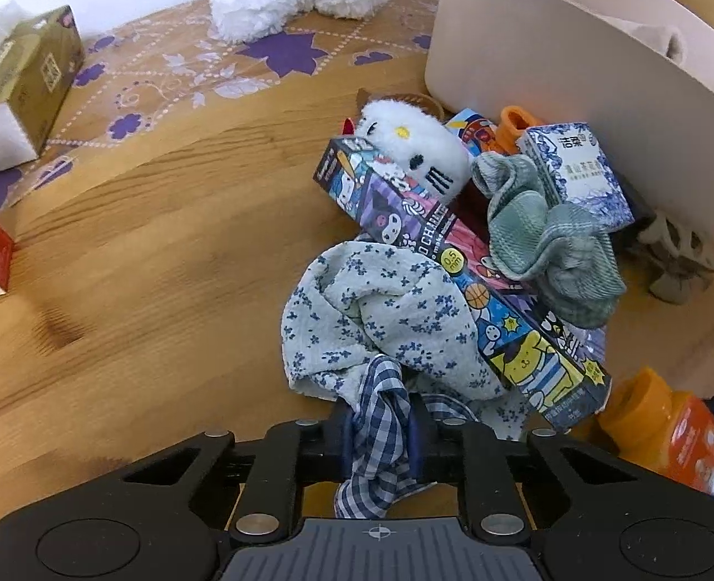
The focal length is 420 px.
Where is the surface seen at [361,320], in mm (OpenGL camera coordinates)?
(1, -10, -144)

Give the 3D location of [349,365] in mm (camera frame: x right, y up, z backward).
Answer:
(-3, -25, -138)

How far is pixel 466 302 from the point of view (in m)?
0.142

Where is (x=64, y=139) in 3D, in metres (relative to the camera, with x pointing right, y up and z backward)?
(-0.211, 0.109, -0.229)

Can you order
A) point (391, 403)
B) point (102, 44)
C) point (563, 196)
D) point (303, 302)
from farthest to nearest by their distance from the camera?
point (102, 44) → point (563, 196) → point (303, 302) → point (391, 403)

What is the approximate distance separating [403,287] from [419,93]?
190mm

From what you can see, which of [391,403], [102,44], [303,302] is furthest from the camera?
[102,44]

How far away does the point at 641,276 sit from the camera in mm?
217

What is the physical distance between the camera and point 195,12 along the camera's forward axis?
305 mm

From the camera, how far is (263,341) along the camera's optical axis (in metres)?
0.184

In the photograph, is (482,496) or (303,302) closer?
(482,496)

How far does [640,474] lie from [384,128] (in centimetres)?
16.6

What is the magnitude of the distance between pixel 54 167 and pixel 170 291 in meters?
0.145

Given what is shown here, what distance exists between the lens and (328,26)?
29.9cm

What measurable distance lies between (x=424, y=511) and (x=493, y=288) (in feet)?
0.300

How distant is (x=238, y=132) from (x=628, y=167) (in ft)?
0.773

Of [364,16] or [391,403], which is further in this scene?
[364,16]

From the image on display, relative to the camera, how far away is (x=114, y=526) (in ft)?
0.175

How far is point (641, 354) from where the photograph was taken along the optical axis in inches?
7.68

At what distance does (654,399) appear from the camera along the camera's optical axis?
5.74 inches

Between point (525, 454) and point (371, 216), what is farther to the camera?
point (371, 216)

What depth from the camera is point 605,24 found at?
139 mm

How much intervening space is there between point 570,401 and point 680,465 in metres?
0.067
